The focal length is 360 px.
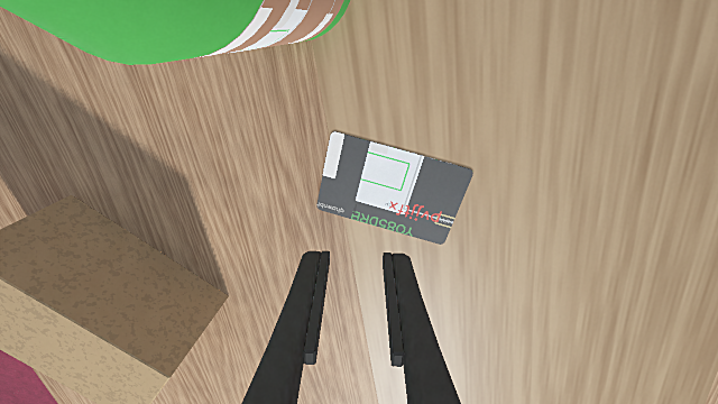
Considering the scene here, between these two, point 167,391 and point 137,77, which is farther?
point 167,391

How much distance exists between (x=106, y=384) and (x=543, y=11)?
0.332m

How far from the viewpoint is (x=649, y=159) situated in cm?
18.9

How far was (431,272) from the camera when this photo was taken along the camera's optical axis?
0.798 ft

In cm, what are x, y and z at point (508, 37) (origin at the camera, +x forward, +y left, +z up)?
(17.5, -7.3, 8.0)

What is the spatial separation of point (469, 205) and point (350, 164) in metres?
0.076

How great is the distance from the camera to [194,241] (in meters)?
0.267

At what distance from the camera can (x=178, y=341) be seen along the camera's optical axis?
0.779ft

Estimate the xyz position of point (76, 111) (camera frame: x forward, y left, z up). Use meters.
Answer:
(0.234, 0.184, 0.059)

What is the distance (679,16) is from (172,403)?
0.488 meters

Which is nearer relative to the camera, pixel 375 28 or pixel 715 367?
pixel 375 28

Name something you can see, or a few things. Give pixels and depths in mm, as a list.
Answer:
- card [392,187]: 220 mm
- box [98,304]: 224 mm

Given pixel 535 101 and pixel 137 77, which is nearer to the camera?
pixel 535 101

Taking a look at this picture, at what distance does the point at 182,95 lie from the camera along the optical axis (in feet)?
0.713

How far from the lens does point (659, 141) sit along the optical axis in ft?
0.606

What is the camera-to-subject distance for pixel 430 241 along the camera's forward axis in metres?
0.232

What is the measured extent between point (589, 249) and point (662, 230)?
0.038 meters

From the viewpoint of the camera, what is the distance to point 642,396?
0.261 m
